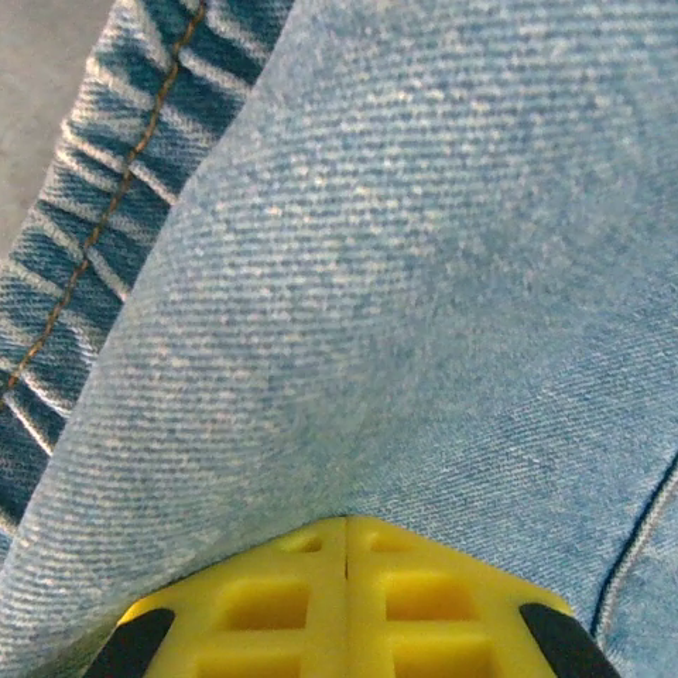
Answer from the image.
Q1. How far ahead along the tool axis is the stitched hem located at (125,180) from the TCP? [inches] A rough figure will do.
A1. 1

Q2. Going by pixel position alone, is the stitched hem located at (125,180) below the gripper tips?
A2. no

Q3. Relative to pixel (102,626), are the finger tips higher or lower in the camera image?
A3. higher

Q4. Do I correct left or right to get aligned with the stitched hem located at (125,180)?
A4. left

